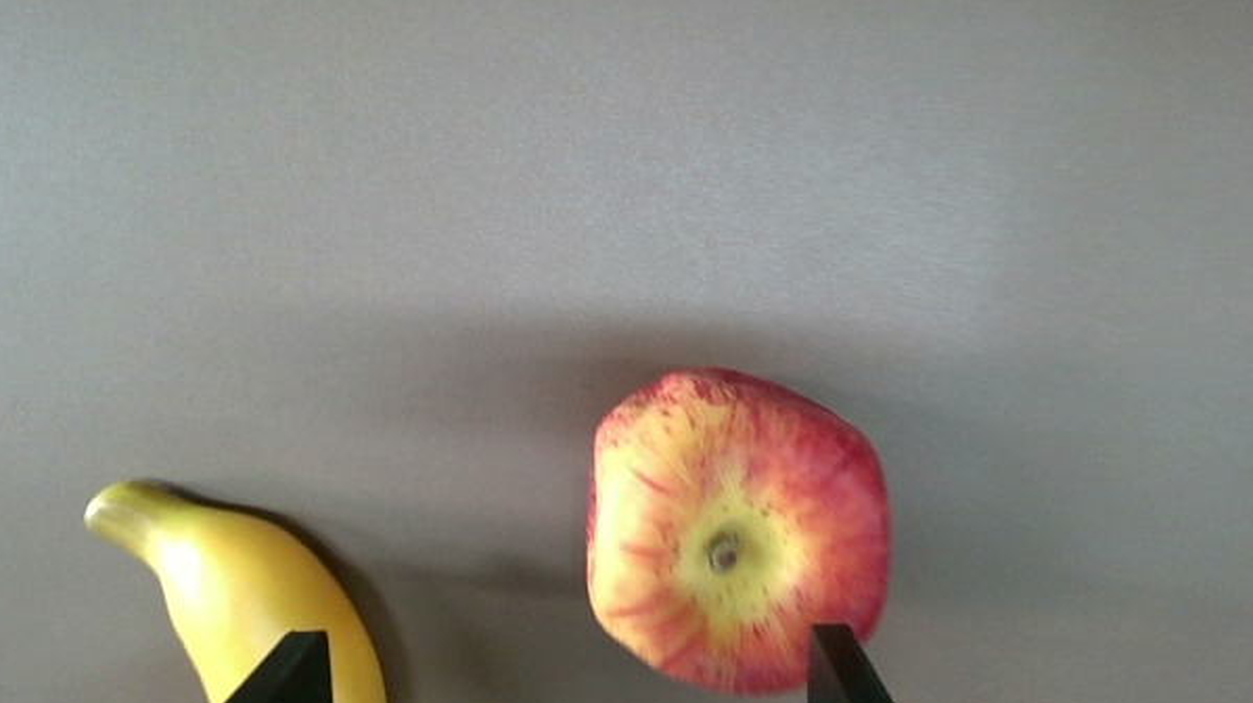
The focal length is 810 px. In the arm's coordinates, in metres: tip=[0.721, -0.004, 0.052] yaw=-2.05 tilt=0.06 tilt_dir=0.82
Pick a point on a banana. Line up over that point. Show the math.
Banana: pixel (239, 580)
Spot straight below the gripper: (602, 548)
Offset right in the picture ≈ -0.091 m
Offset up in the picture ≈ 0.000 m
Picture right, in the arm's axes = (cos(yaw), sin(yaw)) = (cos(-2.05), sin(-2.05)) = (-0.461, -0.887)
Picture up, in the arm's axes = (-sin(yaw), cos(yaw)) = (0.887, -0.461)
Move = offset right · picture right + offset up · picture up = -0.091 · (-0.461, -0.887) + 0.000 · (0.887, -0.461) = (0.042, 0.081) m
Target = tip + move = (0.721, -0.004) + (0.042, 0.081) = (0.763, 0.077) m
Length of the move = √(0.042² + 0.081²) = 0.091 m
Lined up before the move (within 0.02 m)? 0.091 ≥ 0.02, so no
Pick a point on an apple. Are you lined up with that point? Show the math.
Apple: pixel (737, 513)
Spot straight below the gripper: (602, 548)
Offset right in the picture ≈ 0.033 m
Offset up in the picture ≈ 0.027 m
Picture right, in the arm's axes = (cos(yaw), sin(yaw)) = (cos(-2.05), sin(-2.05)) = (-0.461, -0.887)
Picture up, in the arm's axes = (-sin(yaw), cos(yaw)) = (0.887, -0.461)
Move = offset right · picture right + offset up · picture up = 0.033 · (-0.461, -0.887) + 0.027 · (0.887, -0.461) = (0.009, -0.042) m
Target = tip + move = (0.721, -0.004) + (0.009, -0.042) = (0.730, -0.046) m
Length of the move = √(0.009² + (-0.042)²) = 0.043 m
Lined up (within 0.02 m)? 0.043 ≥ 0.02, so no
